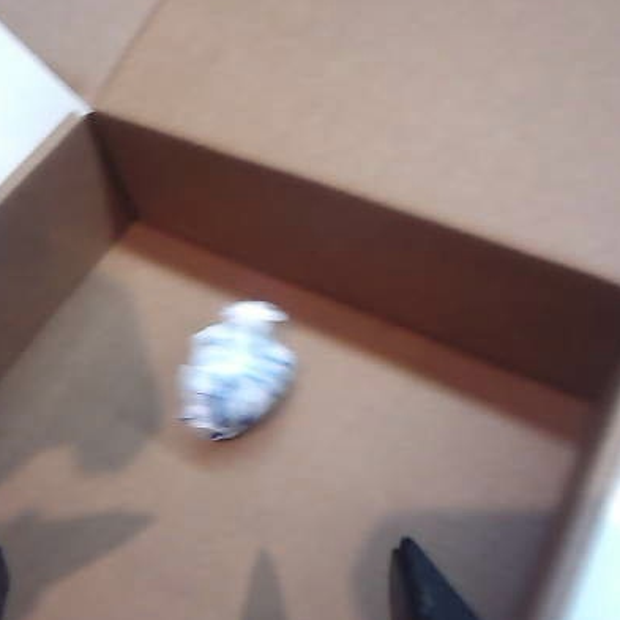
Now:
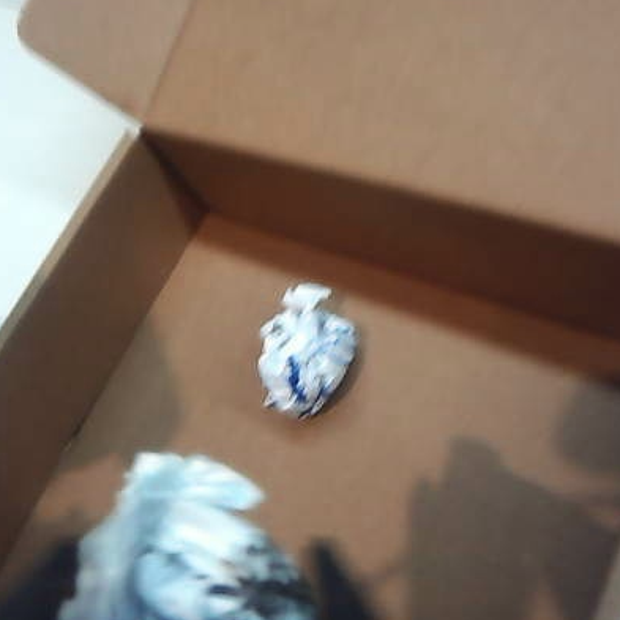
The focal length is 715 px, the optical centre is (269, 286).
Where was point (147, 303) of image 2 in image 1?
[54, 305]
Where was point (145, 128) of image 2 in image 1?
[95, 109]
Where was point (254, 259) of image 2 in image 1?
[181, 272]
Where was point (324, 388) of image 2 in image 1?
[246, 410]
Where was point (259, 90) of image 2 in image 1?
[220, 90]
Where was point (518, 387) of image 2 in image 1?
[448, 426]
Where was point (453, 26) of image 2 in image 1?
[425, 55]
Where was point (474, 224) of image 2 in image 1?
[430, 245]
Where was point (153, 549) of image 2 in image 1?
moved
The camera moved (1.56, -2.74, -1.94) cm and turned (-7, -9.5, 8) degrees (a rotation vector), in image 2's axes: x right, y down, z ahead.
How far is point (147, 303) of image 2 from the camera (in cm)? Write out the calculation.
Same point in image 1: (54, 305)
Lens distortion: small
With the camera's turn undone = (54, 305) rotated by (7, 9.5, -8) degrees = (176, 239)
Disparity in y = 239 - 303 = -64 px
Pixels from centre = 239 - 286 = -47 px
Depth = (focal length · move down - pixels from centre · move ahead) / disparity = (715 · (-2.74) - (-47) · (-1.94)) / (-64) = (-1959.1 - 91.18) / (-64) = -2050.28 / (-64) = 32.0 cm
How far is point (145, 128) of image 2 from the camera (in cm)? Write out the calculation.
Same point in image 1: (95, 109)
Lens distortion: small
With the camera's turn undone = (95, 109) rotated by (7, 9.5, -8) degrees = (184, 38)
Disparity in y = 38 - 128 = -90 px
Pixels from centre = 38 - 286 = -248 px
Depth = (focal length · move down - pixels from centre · move ahead) / disparity = (715 · (-2.74) - (-248) · (-1.94)) / (-90) = (-1959.1 - 481.12) / (-90) = -2440.22 / (-90) = 27.1 cm
